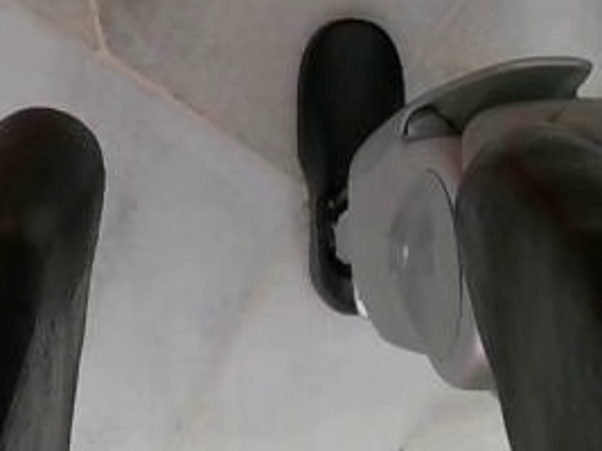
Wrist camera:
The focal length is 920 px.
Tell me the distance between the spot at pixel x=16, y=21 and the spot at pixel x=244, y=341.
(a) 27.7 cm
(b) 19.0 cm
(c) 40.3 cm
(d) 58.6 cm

a

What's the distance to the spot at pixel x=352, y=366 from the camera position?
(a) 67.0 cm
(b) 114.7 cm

a

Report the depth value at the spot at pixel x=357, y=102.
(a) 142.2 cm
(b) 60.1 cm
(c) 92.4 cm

b

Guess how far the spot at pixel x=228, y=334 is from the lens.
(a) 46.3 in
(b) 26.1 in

b

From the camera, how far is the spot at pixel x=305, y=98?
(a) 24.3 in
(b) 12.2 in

a

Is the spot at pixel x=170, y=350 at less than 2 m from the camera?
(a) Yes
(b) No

a

